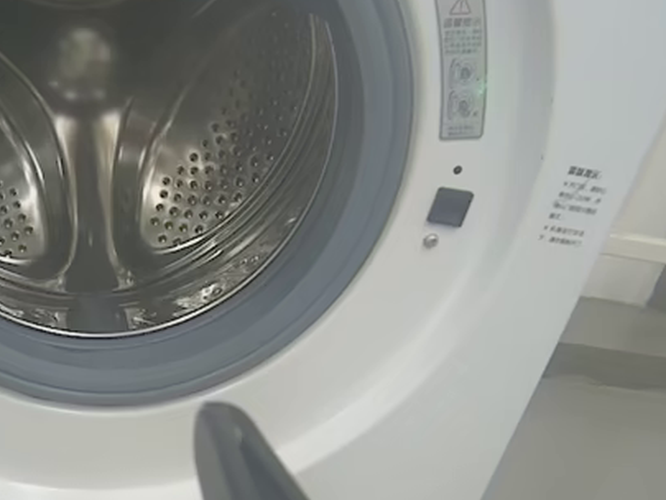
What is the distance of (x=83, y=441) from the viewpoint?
0.511m

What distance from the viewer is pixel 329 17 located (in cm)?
45.2

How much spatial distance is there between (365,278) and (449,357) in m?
0.072

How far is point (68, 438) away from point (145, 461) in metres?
0.056

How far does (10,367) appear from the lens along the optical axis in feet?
1.539

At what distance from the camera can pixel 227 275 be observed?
51.7 centimetres

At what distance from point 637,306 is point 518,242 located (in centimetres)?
128.9

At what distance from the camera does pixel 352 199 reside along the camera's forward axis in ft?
1.625

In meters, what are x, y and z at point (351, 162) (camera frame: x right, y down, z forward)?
(0.008, -0.049, 0.490)

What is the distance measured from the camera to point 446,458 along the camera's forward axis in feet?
1.903

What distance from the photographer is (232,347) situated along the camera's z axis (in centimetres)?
51.7

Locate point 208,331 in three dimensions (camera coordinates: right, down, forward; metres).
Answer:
(-0.077, 0.052, 0.518)

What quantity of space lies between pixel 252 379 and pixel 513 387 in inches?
6.39

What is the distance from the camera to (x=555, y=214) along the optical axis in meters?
0.523

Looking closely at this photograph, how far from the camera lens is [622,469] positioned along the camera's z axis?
4.367ft

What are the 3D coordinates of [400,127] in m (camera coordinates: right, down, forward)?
(0.033, -0.066, 0.485)
